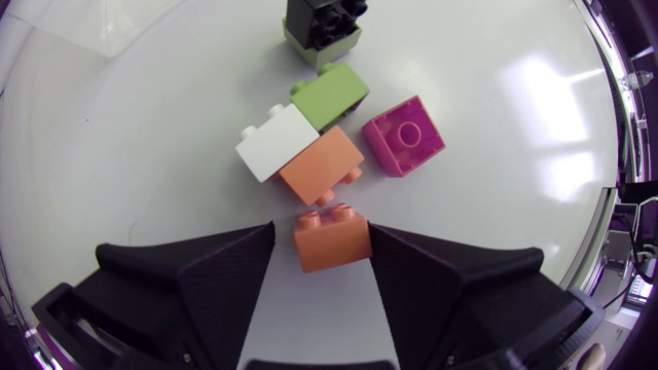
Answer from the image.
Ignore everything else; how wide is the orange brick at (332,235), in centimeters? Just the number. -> 3.1
